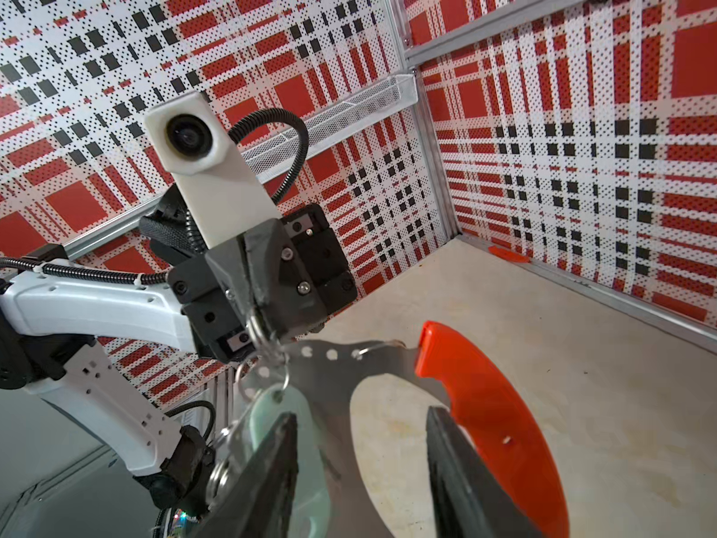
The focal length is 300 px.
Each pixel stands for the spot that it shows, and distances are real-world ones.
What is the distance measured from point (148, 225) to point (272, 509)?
0.236 metres

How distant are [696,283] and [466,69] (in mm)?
517

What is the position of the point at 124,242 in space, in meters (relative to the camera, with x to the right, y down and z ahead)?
(-0.490, -0.053, 0.635)

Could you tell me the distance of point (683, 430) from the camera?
36.2 centimetres

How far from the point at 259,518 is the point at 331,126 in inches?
26.55

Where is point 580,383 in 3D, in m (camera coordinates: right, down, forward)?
(0.330, 0.158, 0.448)

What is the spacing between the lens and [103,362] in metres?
0.389

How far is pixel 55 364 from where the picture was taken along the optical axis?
338 millimetres

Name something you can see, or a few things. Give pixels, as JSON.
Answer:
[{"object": "pale teal tag", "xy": [269, 405]}]

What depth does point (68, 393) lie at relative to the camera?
0.352 m

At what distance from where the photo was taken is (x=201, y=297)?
17.9 centimetres

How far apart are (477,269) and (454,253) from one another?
0.098 m

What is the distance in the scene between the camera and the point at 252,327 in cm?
11.7

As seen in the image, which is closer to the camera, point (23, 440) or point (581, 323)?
point (581, 323)

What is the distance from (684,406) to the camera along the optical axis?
378mm

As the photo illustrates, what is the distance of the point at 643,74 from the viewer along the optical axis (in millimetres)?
374

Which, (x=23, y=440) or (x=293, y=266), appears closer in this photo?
(x=293, y=266)

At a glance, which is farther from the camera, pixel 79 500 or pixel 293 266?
pixel 79 500
